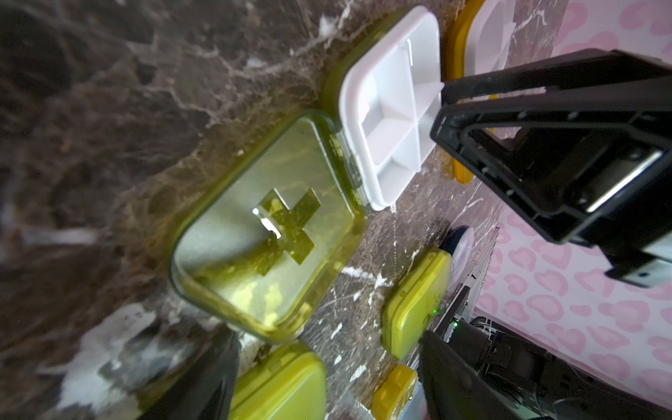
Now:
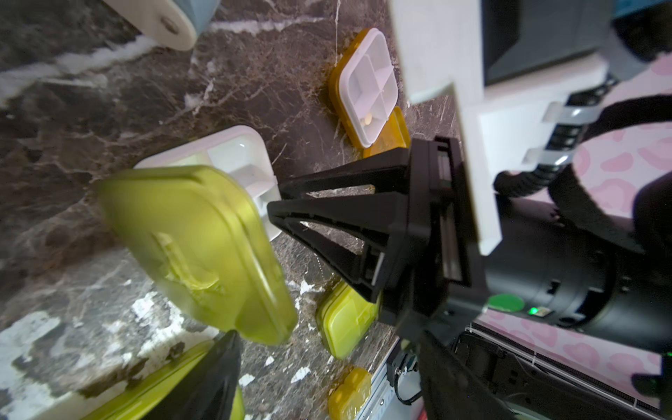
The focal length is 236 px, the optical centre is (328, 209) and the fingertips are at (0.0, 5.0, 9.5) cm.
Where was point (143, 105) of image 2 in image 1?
[277, 22]
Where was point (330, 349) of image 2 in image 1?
[388, 346]
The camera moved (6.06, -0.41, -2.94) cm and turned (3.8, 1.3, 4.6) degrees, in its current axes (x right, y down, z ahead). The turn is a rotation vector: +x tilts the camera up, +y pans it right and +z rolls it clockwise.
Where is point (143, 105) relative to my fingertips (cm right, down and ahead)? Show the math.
Same point in image 1: (277, 22)
Lens distortion: small
With the camera's turn undone = (277, 22) rotated by (-3.8, -1.3, -4.6) degrees = (260, 50)
Shift in x = 260 − 143 = 117 px
Pixels from centre = 260 − 328 = -68 px
Depth = (focal length × move right − pixels from centre × move ahead) / shift = (236 × 6.06 − (-68) × (-2.94)) / 117 = (1430.16 − 199.92) / 117 = 1230.24 / 117 = 10.5 cm
Right of the camera ≈ -8.2 cm
Down from the camera ≈ -4.3 cm
Offset = (right, down, depth) − fingertips = (-8.2, -4.3, 10.5) − (0.0, 5.0, 9.5) = (-8.2, -9.3, 1.0) cm
Is that point where the fingertips would close? no
